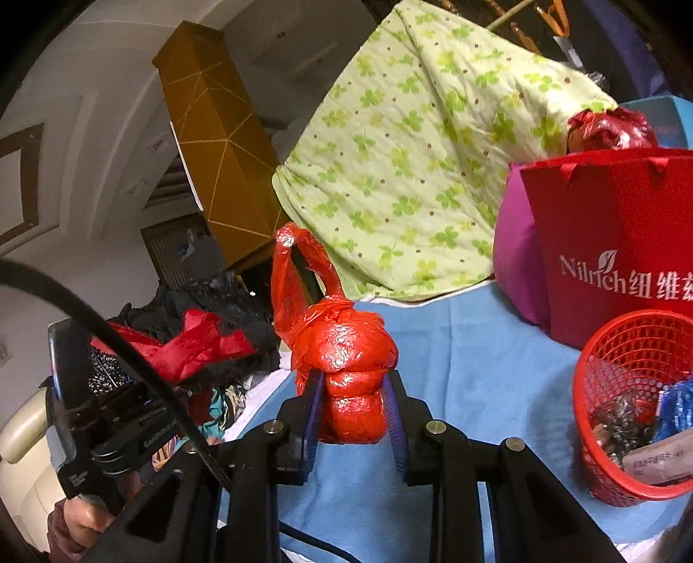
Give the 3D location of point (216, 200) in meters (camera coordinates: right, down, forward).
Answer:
(-0.714, -0.552, 1.203)

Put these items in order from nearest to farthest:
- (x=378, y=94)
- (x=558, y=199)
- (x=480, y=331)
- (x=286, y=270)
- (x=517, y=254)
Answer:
(x=286, y=270)
(x=558, y=199)
(x=517, y=254)
(x=480, y=331)
(x=378, y=94)

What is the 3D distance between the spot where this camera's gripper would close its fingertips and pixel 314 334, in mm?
29

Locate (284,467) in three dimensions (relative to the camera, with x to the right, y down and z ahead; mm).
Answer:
(-19, 47, 65)

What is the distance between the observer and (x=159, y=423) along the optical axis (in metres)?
0.117

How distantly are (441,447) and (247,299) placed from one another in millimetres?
1260

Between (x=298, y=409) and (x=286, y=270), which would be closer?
(x=298, y=409)

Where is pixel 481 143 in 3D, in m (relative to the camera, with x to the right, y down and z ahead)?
(0.421, -0.518, 0.664)

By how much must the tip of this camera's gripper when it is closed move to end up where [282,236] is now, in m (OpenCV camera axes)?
(-0.041, -0.076, 0.018)

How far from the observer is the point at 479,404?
1.246 ft

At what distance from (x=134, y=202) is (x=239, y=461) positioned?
437.2 cm

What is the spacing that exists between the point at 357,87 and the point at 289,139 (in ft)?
10.110

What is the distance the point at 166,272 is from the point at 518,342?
476.8 cm

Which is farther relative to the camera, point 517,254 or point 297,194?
point 297,194

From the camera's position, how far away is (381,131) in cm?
98.3

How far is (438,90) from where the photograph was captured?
703 millimetres

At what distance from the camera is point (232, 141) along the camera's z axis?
41.56 inches

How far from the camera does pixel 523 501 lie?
0.043m

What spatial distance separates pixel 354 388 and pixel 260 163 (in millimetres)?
1440

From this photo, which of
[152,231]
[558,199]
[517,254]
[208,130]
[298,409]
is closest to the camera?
[298,409]

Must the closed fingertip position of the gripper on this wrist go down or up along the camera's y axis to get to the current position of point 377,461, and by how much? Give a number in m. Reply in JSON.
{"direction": "down", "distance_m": 0.215}

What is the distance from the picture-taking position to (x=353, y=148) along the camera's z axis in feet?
3.500

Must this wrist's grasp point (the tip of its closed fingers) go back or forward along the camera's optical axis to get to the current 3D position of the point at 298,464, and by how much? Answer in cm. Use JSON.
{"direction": "back", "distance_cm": 6.3}

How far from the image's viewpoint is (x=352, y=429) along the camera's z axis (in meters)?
0.112

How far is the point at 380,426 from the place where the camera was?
0.114 meters

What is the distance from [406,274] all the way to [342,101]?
89.3 centimetres

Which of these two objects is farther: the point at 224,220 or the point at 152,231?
the point at 152,231
